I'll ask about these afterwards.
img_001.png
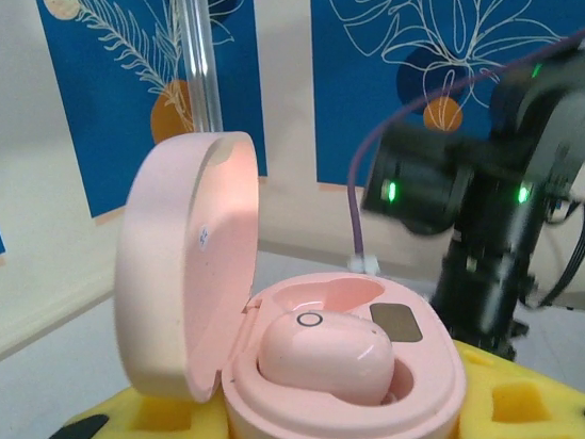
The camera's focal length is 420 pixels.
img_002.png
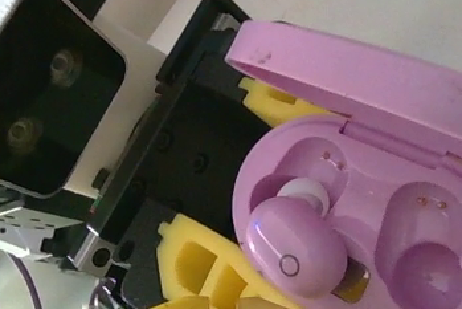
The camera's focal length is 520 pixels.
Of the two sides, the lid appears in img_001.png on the left.
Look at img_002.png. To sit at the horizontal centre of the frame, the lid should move left.
